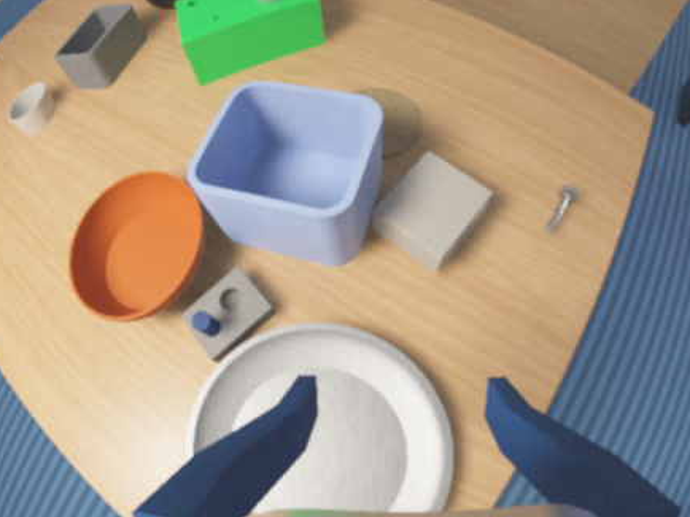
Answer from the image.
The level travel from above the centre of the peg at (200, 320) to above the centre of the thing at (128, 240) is 3.8 inches.
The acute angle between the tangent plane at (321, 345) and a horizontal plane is 23 deg.
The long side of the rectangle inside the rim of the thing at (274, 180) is 4.4 inches.
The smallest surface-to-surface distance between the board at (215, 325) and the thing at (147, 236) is 0.4 inches.
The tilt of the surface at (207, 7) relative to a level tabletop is 1 deg.
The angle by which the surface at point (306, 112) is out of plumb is 0 deg.
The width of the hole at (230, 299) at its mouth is 0.7 inches.
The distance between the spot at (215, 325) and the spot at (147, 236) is 4.8 inches.
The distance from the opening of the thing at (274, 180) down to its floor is 3.1 inches.
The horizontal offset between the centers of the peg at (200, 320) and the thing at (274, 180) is 5.2 inches.
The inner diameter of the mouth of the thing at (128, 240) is 4.9 inches.
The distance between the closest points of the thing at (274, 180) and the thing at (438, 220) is 0.2 inches.
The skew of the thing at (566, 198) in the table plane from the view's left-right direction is 53 deg.
